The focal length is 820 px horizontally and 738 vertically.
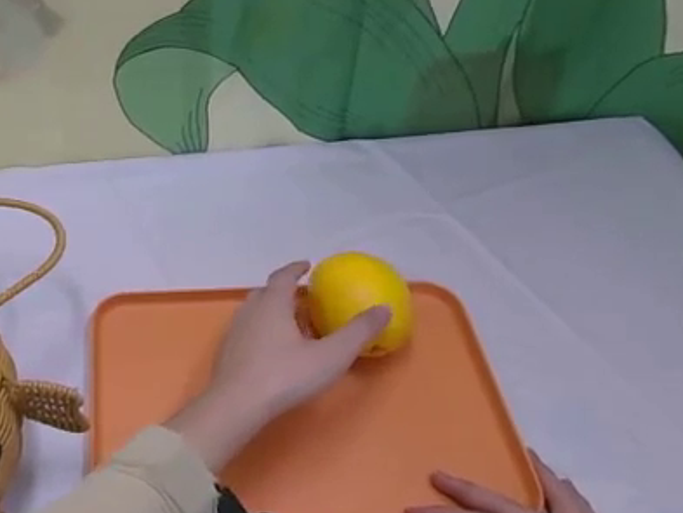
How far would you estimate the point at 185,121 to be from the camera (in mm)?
772

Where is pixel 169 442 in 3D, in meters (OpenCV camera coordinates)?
(-0.095, 0.116, 0.472)

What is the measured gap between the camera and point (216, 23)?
68.9 cm

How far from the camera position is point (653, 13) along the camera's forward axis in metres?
0.843

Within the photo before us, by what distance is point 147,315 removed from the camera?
684 millimetres

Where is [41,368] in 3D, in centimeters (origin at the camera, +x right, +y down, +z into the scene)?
(-23.5, 10.4, 64.3)

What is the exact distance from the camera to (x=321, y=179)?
2.781 feet

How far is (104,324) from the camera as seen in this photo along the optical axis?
67.8 centimetres

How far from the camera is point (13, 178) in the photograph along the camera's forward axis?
76.7cm

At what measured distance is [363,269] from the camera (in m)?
0.672

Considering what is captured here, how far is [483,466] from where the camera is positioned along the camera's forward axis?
0.646 metres

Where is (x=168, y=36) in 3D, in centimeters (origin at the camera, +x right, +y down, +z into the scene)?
(-14.2, -20.8, 68.1)
